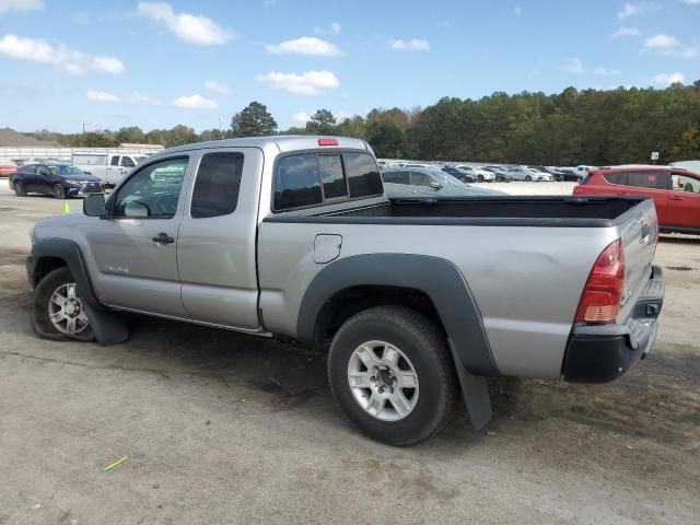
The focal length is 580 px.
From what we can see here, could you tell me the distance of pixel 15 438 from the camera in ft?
11.9

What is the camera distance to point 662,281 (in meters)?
4.02

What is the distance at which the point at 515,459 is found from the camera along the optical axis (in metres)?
3.35

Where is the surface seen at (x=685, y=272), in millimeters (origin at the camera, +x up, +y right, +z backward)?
(-159, 5135, -8883)

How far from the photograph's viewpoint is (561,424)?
148 inches

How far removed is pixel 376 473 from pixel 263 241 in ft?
5.30

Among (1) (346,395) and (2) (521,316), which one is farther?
(1) (346,395)

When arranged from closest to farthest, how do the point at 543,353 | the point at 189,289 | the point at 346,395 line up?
the point at 543,353 < the point at 346,395 < the point at 189,289

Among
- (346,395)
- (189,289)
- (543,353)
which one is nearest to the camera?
(543,353)

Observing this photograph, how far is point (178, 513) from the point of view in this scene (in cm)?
287

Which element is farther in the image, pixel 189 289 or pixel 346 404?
pixel 189 289

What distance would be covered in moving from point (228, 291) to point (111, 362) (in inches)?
63.1

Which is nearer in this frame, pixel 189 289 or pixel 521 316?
pixel 521 316

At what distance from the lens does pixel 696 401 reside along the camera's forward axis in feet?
13.5

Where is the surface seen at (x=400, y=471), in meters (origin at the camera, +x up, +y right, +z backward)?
(-1.17, 0.28, -3.23)

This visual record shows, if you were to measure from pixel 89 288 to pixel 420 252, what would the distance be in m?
3.17

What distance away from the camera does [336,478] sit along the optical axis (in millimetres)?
3172

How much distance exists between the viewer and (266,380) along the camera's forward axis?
4590 mm

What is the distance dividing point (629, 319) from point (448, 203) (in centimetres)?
238

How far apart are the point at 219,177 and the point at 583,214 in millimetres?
2855

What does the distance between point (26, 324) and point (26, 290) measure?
1771mm

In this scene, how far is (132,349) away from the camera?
5.28 m

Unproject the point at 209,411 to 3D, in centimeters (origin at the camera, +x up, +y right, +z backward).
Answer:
(-103, -97, -400)
